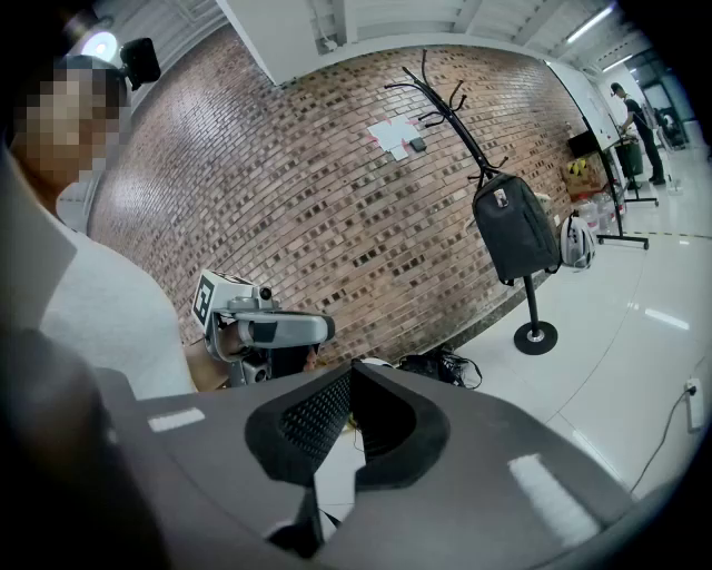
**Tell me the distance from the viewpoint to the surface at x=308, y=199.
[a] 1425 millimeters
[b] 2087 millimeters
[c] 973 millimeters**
[c] 973 millimeters

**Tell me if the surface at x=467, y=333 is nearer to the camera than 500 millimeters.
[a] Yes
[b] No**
[b] No

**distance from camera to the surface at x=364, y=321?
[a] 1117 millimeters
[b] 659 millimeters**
[a] 1117 millimeters

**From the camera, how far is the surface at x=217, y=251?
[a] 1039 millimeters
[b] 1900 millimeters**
[a] 1039 millimeters

